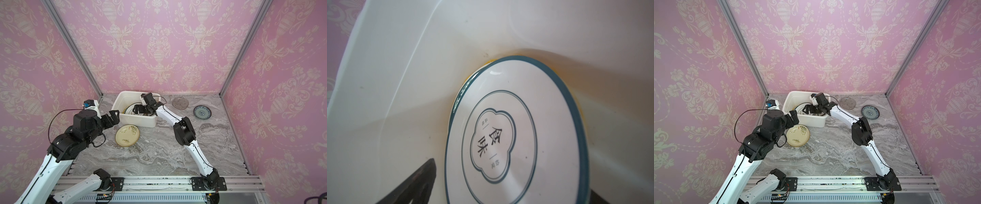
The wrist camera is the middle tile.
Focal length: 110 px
Input: Is the white plate located at (503,141) on the left or right of the gripper as seen in the photo?
Output: Right.
Input: How far does the hand have to reach forward to get level with the white plate located at (503,141)? Round it. Spell it out.
Output: Three centimetres.
